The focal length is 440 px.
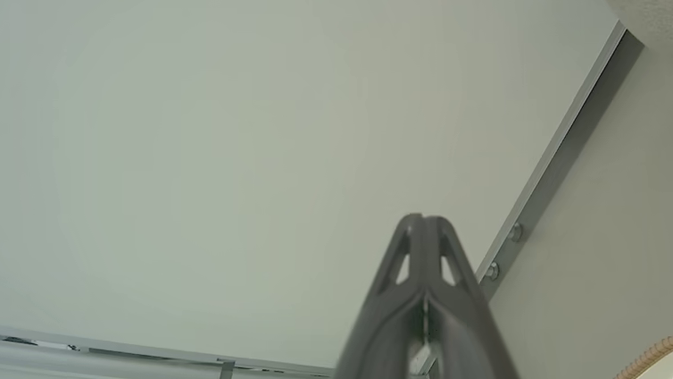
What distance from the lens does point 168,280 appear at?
31.66 inches

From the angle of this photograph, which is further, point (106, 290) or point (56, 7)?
point (106, 290)

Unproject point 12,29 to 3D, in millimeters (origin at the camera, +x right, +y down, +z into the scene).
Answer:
(-395, -197, 589)

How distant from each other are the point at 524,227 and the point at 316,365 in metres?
0.52

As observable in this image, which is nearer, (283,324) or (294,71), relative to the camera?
(294,71)

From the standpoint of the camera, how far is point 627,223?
0.57 metres

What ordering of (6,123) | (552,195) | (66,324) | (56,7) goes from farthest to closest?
(66,324)
(552,195)
(6,123)
(56,7)

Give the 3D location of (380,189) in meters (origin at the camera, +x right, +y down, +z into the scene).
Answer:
(0.074, 0.000, 0.721)

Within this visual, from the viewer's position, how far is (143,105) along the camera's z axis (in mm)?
646

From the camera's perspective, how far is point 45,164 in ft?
2.24

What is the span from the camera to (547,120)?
65.9 cm

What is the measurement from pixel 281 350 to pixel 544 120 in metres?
0.67

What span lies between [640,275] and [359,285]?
1.557 feet

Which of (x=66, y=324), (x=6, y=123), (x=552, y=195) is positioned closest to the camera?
(x=6, y=123)

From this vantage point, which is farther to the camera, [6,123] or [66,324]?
[66,324]

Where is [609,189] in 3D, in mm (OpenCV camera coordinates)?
(426, 1, 625)

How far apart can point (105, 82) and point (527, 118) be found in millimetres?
607

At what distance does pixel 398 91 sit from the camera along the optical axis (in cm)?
64.0

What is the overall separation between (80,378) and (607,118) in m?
0.97

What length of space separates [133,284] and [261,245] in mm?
230

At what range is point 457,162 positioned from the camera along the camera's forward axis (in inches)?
27.47

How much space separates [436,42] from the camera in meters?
0.60

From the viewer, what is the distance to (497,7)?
57.6 cm
